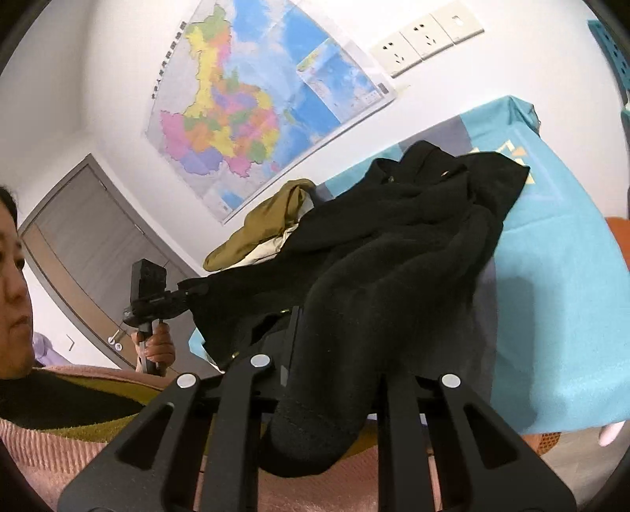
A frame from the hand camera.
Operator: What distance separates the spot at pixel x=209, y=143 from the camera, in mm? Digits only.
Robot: 776
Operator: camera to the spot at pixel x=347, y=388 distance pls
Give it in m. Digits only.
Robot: 0.074
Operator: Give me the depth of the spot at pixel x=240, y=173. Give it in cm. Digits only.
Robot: 83.4
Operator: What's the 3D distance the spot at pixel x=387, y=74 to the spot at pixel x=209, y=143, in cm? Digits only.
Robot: 66.3
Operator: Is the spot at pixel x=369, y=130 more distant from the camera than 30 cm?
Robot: Yes.
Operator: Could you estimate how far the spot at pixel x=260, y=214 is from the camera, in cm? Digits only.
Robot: 62.6
